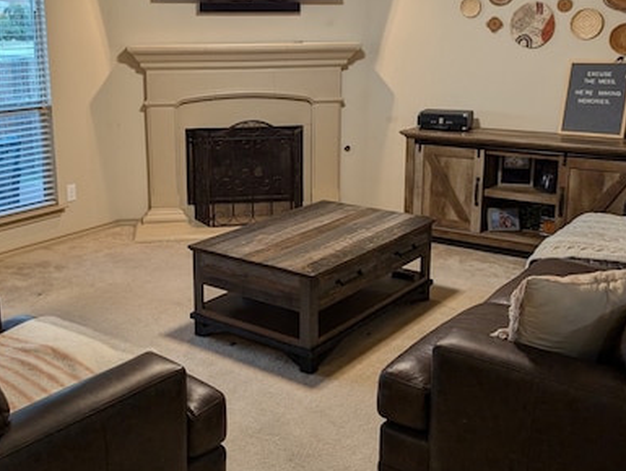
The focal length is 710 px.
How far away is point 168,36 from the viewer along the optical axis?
5210 mm

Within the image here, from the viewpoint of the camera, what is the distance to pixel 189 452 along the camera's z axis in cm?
202

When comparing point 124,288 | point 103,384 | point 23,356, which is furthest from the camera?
point 124,288

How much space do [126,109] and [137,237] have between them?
3.33ft

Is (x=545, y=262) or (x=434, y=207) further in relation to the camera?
(x=434, y=207)

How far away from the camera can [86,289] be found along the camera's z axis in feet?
13.5

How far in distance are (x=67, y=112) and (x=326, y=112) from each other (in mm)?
1989

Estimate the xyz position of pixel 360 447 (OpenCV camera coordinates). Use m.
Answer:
(0.17, 0.77, 2.69)

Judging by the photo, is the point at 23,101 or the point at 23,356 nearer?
the point at 23,356

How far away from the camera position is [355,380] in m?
3.17

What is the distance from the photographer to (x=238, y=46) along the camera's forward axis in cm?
522

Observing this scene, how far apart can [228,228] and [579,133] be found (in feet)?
8.42

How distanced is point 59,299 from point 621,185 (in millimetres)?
3394

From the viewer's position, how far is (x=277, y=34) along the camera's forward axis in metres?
5.39

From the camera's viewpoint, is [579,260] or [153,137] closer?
[579,260]

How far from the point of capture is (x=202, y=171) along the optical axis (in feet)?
17.9

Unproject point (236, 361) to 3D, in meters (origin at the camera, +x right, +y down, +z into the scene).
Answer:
(-0.36, 0.58, 3.31)

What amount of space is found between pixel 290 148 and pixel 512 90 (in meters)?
1.71

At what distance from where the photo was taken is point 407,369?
2.29m

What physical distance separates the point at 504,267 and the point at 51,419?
354 cm

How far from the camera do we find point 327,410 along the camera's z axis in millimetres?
2926

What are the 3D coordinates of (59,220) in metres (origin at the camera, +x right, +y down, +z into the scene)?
(-1.87, -0.11, 5.05)

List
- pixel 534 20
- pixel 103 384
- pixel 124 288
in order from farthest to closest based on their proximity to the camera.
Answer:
pixel 534 20
pixel 124 288
pixel 103 384
